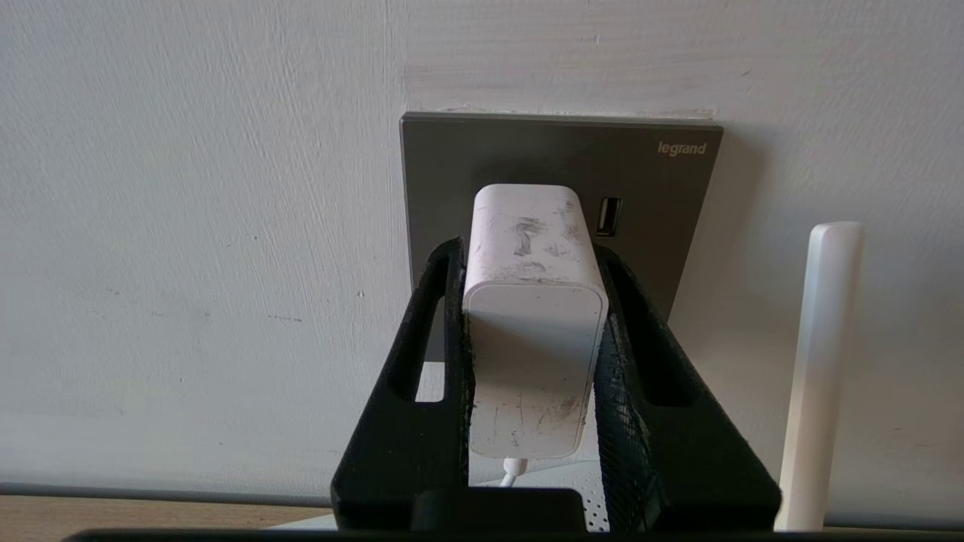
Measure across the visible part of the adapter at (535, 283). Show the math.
Physical size ~ 7.2 cm
Opposite edges: (535, 185), (535, 458)
Size in pixels = 458 - 185 = 273 px
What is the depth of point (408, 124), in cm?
13.6
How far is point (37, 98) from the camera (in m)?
0.147
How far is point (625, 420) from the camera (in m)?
0.083
